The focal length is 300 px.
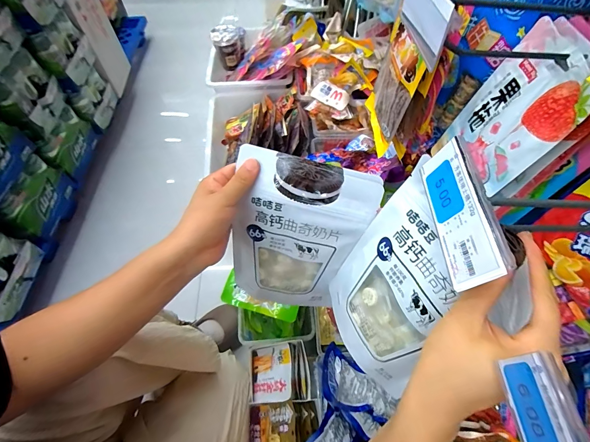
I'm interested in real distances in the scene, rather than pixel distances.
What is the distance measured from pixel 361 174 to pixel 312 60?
76.1 centimetres

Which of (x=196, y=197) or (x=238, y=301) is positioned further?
(x=238, y=301)

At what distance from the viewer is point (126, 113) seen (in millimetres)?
1176

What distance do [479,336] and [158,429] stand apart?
0.51 metres

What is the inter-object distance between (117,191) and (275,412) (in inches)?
34.85

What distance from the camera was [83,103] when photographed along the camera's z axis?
95.9 cm

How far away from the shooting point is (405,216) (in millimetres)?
290

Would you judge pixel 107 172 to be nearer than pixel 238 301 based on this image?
No

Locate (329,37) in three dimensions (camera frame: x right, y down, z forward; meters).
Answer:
(0.117, -0.619, 1.010)

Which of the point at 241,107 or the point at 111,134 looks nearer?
the point at 241,107

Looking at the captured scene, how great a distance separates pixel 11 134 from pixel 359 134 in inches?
33.52

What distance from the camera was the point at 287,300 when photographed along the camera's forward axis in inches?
17.68

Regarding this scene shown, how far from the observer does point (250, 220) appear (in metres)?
0.36

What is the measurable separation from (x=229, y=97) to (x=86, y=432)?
2.881ft

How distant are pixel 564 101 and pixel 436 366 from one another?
0.984 ft

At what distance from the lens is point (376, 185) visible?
31.3 cm

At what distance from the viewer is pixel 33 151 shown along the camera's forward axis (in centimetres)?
77.9

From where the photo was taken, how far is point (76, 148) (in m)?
0.93

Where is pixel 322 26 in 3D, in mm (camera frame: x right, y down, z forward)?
(92, -643, 993)

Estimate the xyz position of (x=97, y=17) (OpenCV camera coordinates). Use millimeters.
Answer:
(-675, -695, 1025)

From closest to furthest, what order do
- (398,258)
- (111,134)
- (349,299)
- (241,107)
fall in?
(398,258)
(349,299)
(241,107)
(111,134)

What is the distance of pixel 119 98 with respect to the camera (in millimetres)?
1167

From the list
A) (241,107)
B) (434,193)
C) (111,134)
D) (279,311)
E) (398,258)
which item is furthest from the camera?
(111,134)
